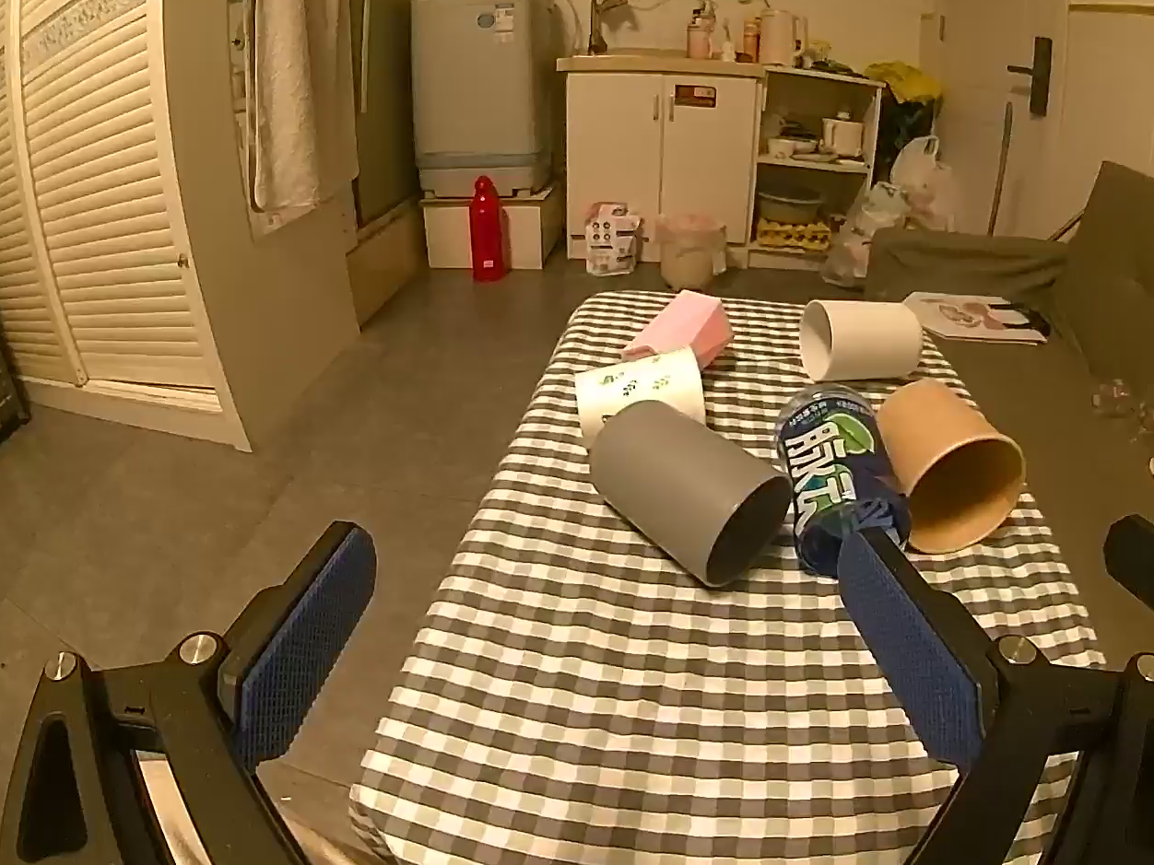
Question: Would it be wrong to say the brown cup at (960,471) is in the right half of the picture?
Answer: No

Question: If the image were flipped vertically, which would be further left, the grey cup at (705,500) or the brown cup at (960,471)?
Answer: The grey cup

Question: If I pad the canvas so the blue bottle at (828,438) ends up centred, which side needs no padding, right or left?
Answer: Left

